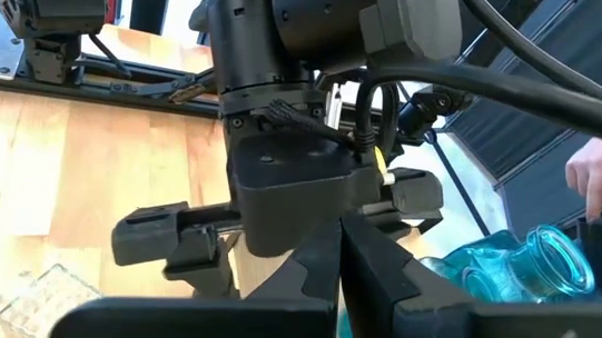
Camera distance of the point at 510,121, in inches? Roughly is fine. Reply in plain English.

It's roughly 92 inches from the lens.

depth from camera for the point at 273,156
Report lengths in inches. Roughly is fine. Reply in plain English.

6 inches or so.

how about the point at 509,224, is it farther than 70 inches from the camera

Yes.

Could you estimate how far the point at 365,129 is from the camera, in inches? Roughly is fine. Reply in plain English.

Depth: 6 inches.

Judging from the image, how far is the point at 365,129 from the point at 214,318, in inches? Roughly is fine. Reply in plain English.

Just about 5 inches.

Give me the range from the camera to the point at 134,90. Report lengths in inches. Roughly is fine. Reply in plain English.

19 inches or so.

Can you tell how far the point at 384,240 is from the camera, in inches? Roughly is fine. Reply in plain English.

Its depth is about 3 inches.

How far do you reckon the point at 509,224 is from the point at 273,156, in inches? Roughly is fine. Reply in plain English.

Straight line: 98 inches.

